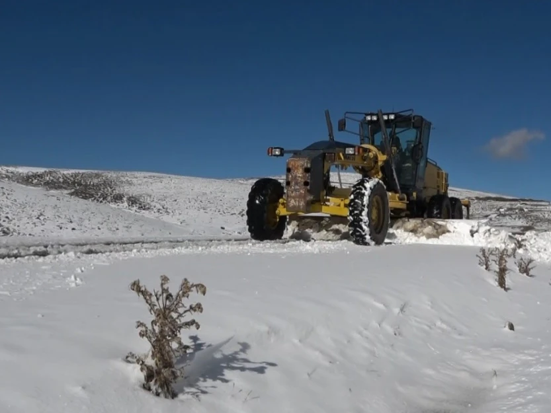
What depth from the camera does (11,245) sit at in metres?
9.65

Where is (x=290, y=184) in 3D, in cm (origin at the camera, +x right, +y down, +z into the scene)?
(29, -44, 1172)

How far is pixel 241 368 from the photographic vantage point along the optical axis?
4.21 meters

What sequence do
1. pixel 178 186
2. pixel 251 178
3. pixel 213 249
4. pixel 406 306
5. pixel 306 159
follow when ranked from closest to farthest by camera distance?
pixel 406 306, pixel 213 249, pixel 306 159, pixel 178 186, pixel 251 178

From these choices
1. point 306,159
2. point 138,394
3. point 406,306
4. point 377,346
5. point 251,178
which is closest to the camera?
point 138,394

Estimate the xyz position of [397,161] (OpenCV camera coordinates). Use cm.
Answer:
(297, -110, 1476)

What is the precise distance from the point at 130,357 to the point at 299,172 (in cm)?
821

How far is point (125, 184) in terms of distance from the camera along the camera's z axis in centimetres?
3865

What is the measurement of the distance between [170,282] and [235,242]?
19.0 feet

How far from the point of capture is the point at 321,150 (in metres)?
12.2

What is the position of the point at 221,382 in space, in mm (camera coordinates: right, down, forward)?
(-361, 1175, 3959)

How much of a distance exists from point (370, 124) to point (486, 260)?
5.83 meters

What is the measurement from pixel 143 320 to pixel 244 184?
46.6 m

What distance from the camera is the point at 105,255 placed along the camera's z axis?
8.32 m

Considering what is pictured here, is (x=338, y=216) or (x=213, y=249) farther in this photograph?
(x=338, y=216)

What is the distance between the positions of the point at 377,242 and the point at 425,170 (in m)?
4.67

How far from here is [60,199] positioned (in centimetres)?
2494

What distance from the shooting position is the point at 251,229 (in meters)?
13.0

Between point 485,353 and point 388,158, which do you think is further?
point 388,158

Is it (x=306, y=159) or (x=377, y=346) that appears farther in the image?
(x=306, y=159)

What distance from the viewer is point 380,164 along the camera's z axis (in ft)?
43.9

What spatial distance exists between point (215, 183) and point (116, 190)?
34.0 ft

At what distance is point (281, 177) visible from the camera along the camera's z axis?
176 feet
